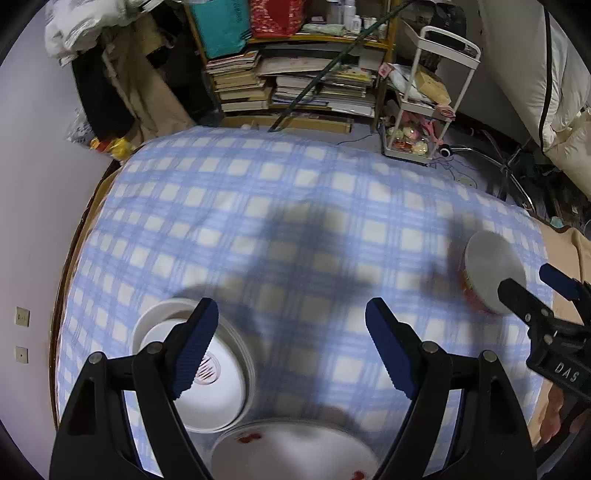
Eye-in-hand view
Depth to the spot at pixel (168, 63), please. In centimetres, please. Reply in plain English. The distance from the camera to the spot at pixel (168, 63) is 60.2cm.
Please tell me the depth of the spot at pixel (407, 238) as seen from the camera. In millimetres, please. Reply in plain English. Seen from the camera, the spot at pixel (407, 238) lies at a depth of 260mm.
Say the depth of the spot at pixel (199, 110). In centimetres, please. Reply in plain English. Relative to the camera, the spot at pixel (199, 110) sits at a depth of 88.0cm.
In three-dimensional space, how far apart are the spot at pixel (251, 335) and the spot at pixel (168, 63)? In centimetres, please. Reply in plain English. The distance separating the spot at pixel (251, 335) and the spot at pixel (168, 63) is roughly 100.0cm.
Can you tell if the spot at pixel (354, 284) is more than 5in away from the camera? yes
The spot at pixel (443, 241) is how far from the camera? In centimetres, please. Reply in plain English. Seen from the camera, the spot at pixel (443, 241) lies at a depth of 25.3cm.
